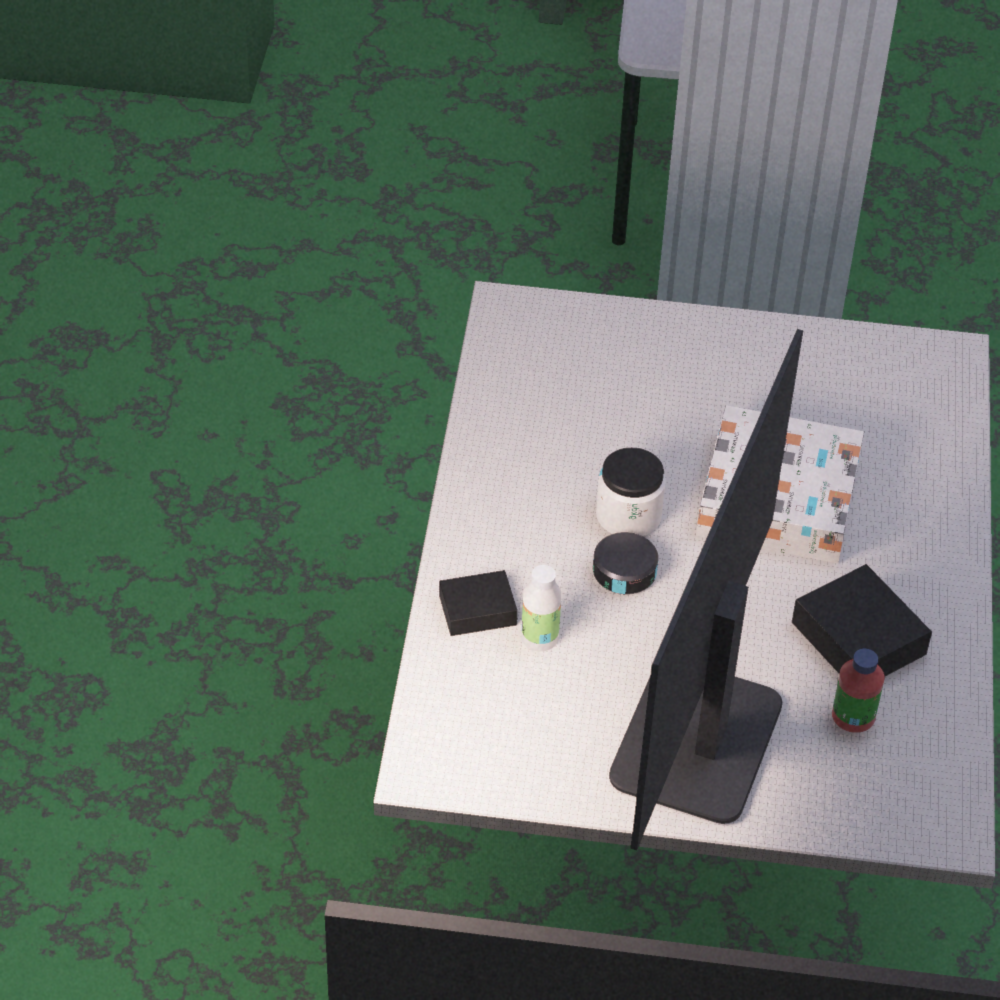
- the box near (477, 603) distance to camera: 3.19 metres
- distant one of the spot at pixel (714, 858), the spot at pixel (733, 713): the spot at pixel (714, 858)
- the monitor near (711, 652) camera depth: 2.92 metres
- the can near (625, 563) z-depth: 3.24 metres
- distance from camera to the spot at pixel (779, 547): 3.30 metres
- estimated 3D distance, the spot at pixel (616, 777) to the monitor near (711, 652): 0.23 metres
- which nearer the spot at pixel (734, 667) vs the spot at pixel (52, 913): the spot at pixel (734, 667)
